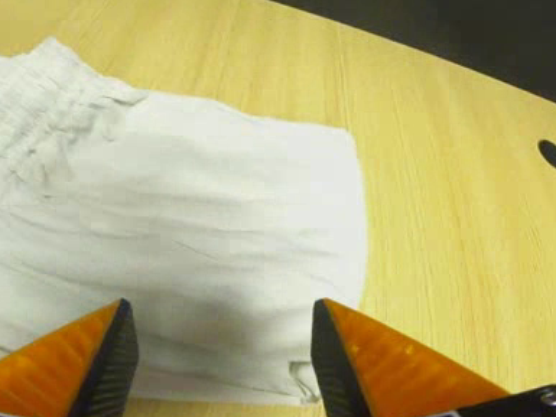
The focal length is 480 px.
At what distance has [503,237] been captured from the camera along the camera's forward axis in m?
0.410

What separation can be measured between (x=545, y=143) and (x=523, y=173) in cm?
10.7

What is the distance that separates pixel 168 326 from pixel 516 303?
0.297 metres

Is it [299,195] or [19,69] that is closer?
[19,69]

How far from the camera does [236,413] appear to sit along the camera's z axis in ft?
0.805

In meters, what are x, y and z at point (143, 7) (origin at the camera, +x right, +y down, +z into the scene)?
(-0.143, -0.242, 0.438)

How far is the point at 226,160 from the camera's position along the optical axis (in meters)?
0.315

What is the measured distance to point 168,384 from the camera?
0.235 m

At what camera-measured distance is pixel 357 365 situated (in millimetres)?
116

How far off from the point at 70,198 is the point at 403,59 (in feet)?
1.483

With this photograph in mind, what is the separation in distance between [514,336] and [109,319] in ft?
1.112

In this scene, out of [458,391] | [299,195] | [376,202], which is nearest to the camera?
[458,391]

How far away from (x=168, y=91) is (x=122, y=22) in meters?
0.118

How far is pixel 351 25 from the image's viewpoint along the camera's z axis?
51.7 centimetres

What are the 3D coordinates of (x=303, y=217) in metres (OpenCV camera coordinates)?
(0.017, 0.007, 0.300)

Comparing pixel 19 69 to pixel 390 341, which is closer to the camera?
pixel 390 341

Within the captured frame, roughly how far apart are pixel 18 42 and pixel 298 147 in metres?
0.278

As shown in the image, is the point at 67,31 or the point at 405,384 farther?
the point at 67,31

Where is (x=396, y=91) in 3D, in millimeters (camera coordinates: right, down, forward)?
(136, -143, 492)

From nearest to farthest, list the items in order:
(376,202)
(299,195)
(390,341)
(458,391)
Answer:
(458,391) → (390,341) → (299,195) → (376,202)

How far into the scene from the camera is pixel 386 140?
1.432 feet

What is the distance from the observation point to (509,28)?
47.9 centimetres

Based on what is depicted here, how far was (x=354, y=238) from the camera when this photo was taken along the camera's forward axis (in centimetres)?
30.9
